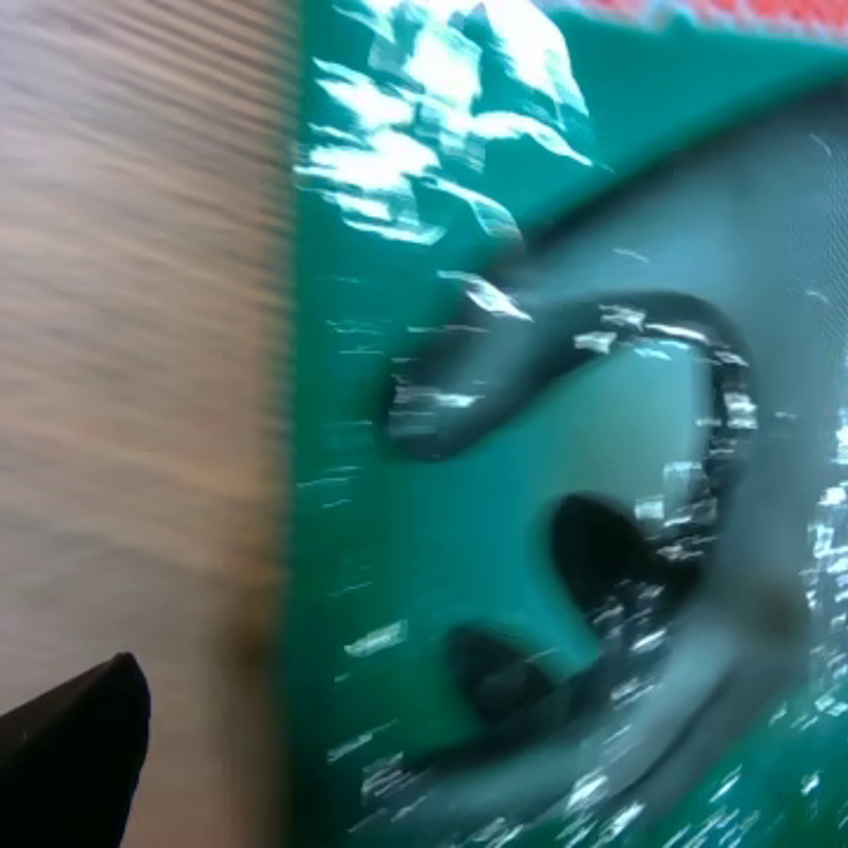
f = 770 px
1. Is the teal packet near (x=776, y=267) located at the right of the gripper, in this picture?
yep
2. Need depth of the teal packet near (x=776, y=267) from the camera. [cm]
11.1 cm
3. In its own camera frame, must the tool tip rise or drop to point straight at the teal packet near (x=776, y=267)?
up
